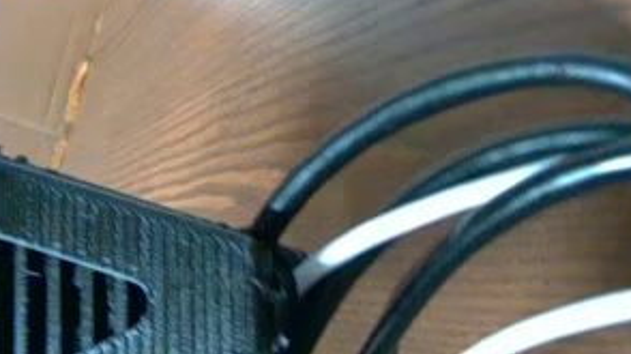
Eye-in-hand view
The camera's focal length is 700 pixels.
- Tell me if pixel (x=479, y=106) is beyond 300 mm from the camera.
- no
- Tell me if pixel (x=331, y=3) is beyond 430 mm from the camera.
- no
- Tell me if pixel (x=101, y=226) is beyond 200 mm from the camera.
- no
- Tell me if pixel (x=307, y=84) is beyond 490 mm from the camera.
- no
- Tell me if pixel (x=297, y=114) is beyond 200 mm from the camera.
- yes
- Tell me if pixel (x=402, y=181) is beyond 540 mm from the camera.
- no
